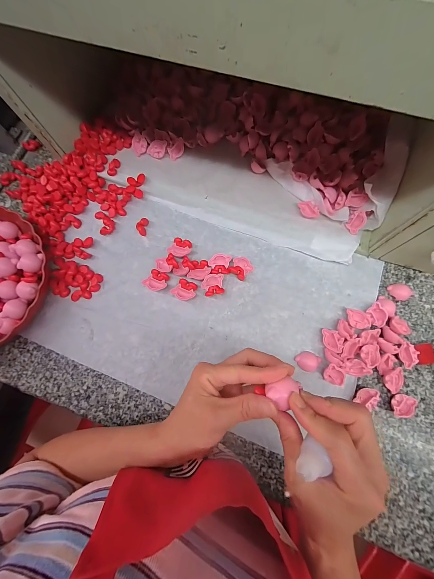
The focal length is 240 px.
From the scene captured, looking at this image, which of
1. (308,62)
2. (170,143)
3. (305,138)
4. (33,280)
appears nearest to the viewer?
(308,62)

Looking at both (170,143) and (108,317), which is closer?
(108,317)

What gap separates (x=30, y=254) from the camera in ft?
1.202

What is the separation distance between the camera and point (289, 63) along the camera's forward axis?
0.598 ft

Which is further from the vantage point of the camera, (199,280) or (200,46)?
(199,280)

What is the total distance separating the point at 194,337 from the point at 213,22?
33.8 cm

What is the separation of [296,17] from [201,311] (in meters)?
0.323

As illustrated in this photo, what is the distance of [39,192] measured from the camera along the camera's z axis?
0.417 m

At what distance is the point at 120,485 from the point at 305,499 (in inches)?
5.78

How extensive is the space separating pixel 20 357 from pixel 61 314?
0.286ft

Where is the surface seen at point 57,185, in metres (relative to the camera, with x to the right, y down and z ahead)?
(-0.276, -0.179, 0.409)

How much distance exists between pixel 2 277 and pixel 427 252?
628 millimetres

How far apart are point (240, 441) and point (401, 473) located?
22.2cm

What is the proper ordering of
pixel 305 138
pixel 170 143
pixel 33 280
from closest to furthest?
pixel 33 280, pixel 305 138, pixel 170 143

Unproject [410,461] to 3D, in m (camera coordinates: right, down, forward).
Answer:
(0.268, 0.238, 0.328)

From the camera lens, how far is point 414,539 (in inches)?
12.10

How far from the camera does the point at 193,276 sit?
1.260ft

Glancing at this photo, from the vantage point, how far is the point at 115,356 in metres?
0.367

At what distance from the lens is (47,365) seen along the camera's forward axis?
36.8 cm

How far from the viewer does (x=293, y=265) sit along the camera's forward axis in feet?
1.307

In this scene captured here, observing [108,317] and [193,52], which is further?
[108,317]

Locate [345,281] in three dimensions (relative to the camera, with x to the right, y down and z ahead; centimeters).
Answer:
(21.1, -1.3, 38.9)

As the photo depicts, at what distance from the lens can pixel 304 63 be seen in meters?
0.178
